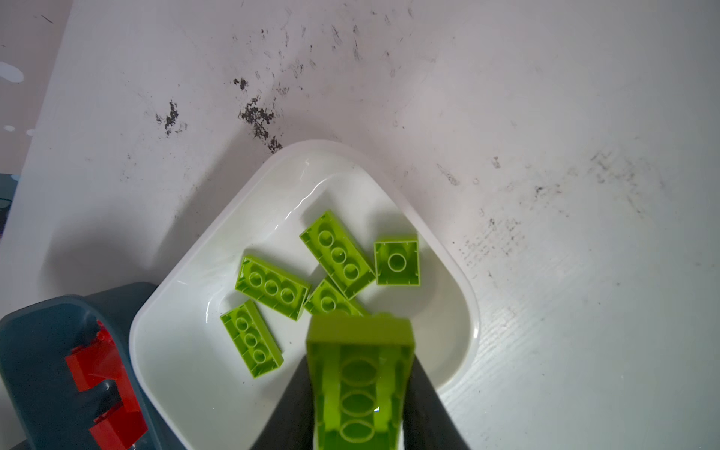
Question: What length does the green lego seen at (248, 332) have?
(a) 10 millimeters (b) 18 millimeters (c) 34 millimeters (d) 63 millimeters
Answer: d

Question: How far off is the white container seen at (213, 404) from the green lego seen at (248, 332)?
(a) 44 millimeters (b) 29 millimeters (c) 66 millimeters
Answer: c

